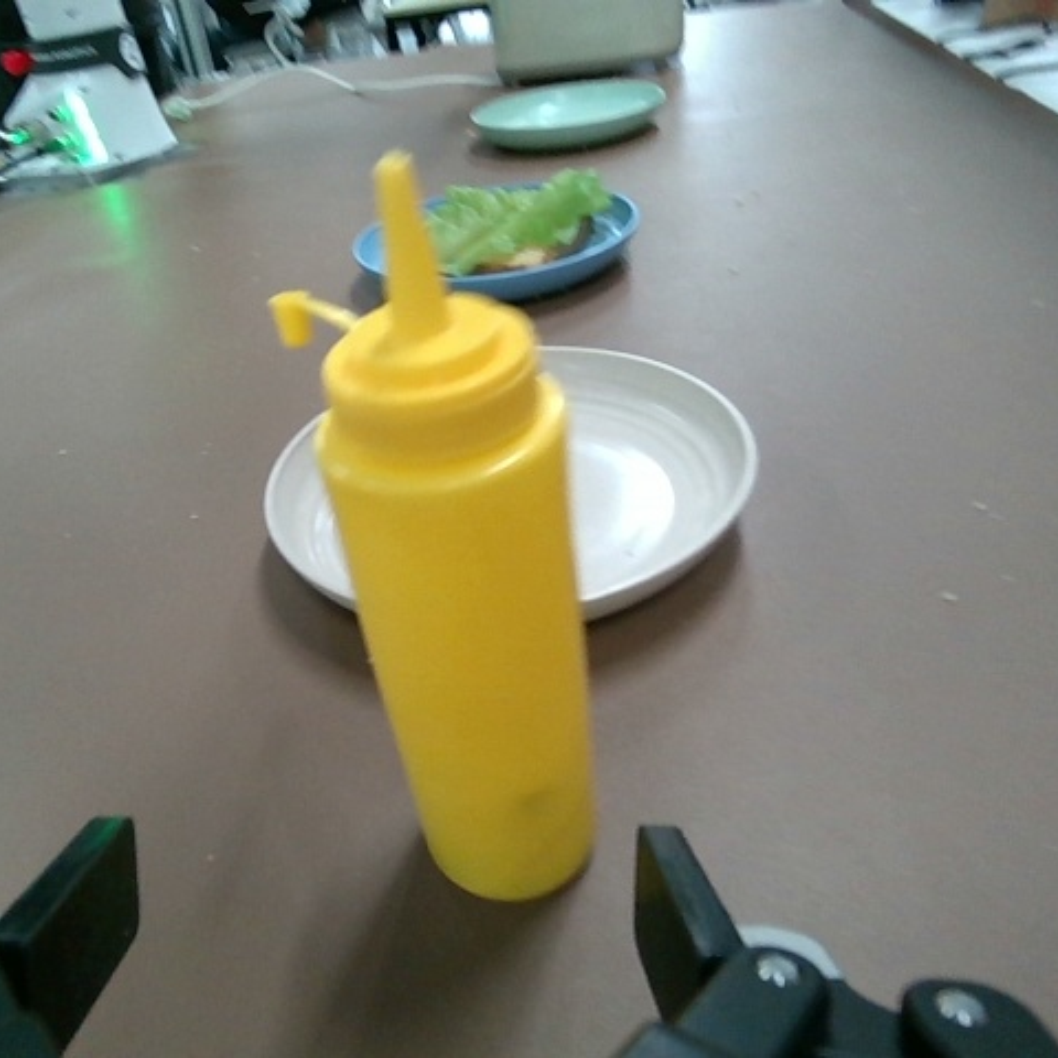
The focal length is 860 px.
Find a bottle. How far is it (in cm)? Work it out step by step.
Location: (457, 596)
Edge pixels: (347, 557), (569, 496)
Apparent span = sqrt((569 - 347)^2 + (557 - 496)^2) = 230 px
Real span ≈ 4.3 cm
Distance = focal length * real span / apparent span = 860 * 4.3 / 230 = 16.1 cm
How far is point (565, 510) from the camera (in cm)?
16.2
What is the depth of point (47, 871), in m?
0.13
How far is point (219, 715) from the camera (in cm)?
29.1
